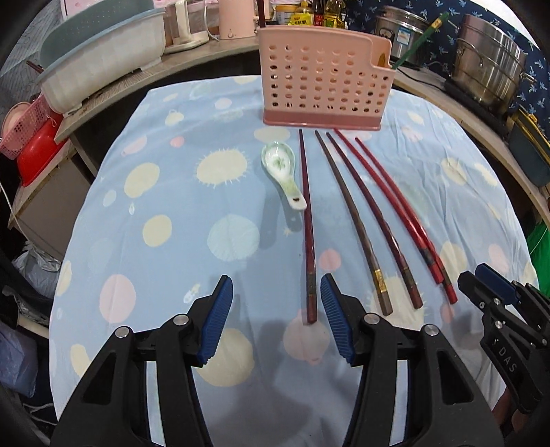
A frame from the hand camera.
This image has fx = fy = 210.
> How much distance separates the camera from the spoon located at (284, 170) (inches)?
8.9
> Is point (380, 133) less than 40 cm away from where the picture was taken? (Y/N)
Y.
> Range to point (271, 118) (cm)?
28.1
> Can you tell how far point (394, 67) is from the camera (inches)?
7.7
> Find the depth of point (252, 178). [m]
0.224
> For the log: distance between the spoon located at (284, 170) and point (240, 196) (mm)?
56
